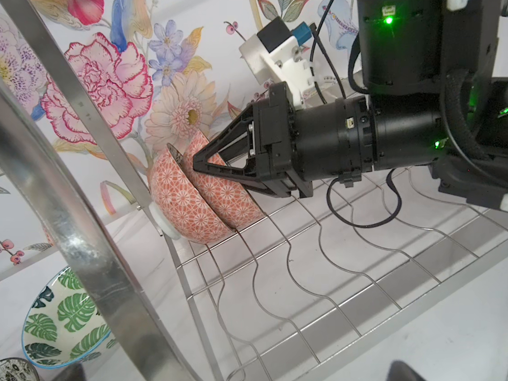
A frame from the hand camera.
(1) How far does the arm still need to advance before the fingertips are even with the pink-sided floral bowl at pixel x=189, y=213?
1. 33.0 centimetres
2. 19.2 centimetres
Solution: 2
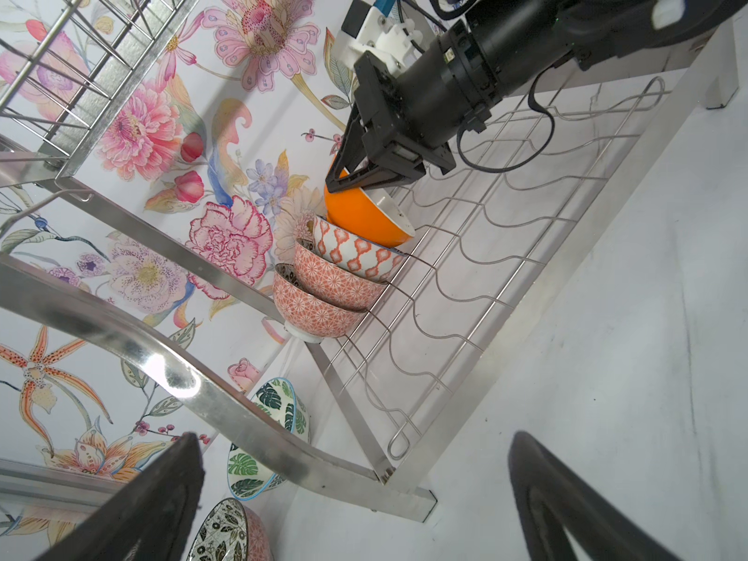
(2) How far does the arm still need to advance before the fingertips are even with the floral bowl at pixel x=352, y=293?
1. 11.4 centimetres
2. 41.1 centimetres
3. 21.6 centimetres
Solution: 3
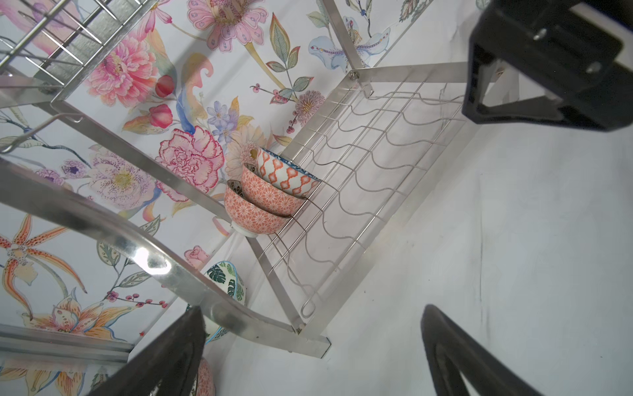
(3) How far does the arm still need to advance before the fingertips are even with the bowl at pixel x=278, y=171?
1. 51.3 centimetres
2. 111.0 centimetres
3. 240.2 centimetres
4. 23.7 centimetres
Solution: 4
